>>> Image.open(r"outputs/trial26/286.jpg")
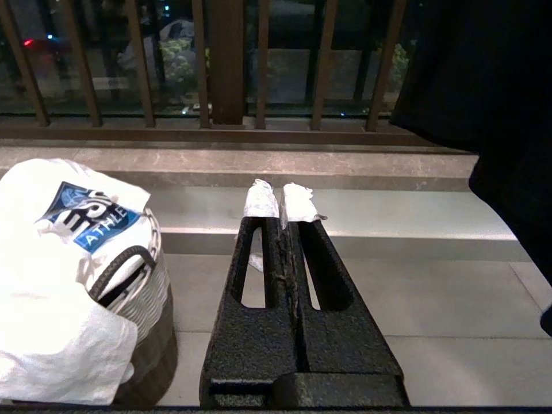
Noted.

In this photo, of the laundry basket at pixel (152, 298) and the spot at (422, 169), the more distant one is the spot at (422, 169).
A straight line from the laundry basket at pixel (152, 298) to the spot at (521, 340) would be 822 millimetres long.
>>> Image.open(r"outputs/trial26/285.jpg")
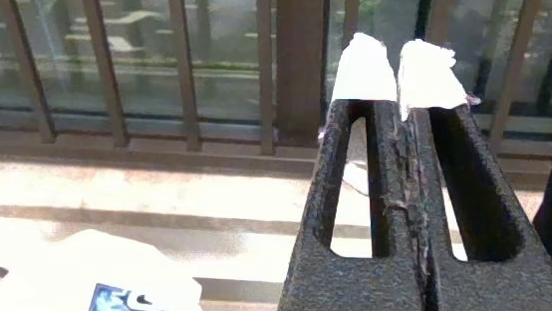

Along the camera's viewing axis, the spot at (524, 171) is 1089 millimetres out.
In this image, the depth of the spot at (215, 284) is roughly 1299 millimetres.
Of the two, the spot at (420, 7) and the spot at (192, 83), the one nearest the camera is the spot at (420, 7).
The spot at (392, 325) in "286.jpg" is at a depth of 878 millimetres.
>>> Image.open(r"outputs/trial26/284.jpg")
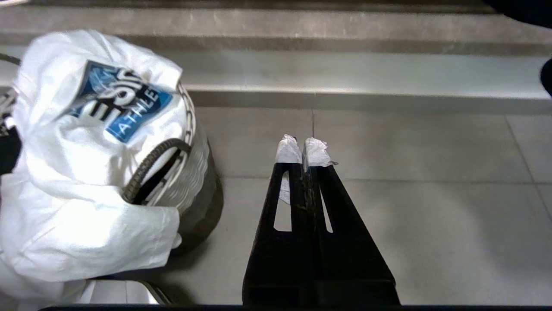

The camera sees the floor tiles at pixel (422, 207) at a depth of 736 millimetres.
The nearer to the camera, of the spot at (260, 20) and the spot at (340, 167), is the spot at (260, 20).
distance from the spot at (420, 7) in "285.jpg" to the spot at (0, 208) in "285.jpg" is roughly 785 millimetres
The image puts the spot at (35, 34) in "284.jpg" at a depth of 657 millimetres.
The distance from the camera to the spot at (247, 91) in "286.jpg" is 864 millimetres.
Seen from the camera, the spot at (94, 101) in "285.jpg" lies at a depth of 1155 millimetres.
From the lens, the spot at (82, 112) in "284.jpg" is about 359 millimetres away.
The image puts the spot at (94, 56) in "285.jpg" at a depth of 1072 millimetres.
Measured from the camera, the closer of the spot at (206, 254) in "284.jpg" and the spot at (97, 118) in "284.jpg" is the spot at (97, 118) in "284.jpg".
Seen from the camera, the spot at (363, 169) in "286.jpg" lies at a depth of 865 millimetres.
